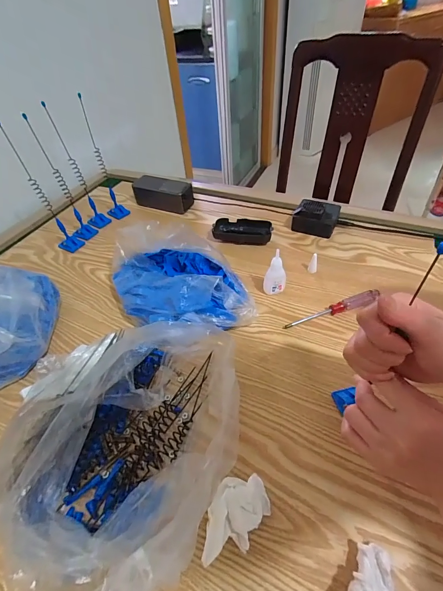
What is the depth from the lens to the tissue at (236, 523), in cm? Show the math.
Opposite edges: (256, 474), (204, 567)
Physical size parallel to the image plane ≈ 9.6 cm
Size in pixels = √((256 - 204)² + (567 - 474)²) = 107 px
Focal length ≈ 310 px
Depth = focal length · physical size / size in pixels = 310 · 9.6 / 107 = 27.8 cm
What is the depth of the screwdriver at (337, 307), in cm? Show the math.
Opposite edges: (283, 328), (379, 293)
Physical size parallel to the image plane ≈ 15.0 cm
Size in pixels = √((379 - 283)² + (328 - 293)²) = 102 px
Depth = focal length · physical size / size in pixels = 310 · 15.0 / 102 = 45.6 cm
